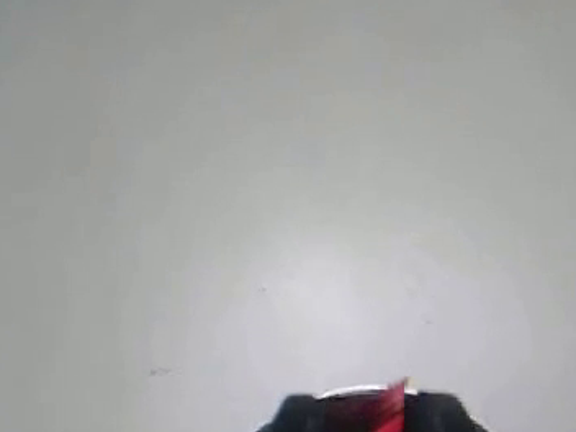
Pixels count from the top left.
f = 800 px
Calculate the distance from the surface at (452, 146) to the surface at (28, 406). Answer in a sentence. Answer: The surface at (452, 146) and the surface at (28, 406) sit about 0.170 metres from each other.
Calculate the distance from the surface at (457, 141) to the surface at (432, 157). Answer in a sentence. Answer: The surface at (457, 141) and the surface at (432, 157) sit about 0.012 metres from each other.
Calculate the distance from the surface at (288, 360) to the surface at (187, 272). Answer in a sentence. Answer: The surface at (288, 360) and the surface at (187, 272) sit about 0.057 metres from each other.
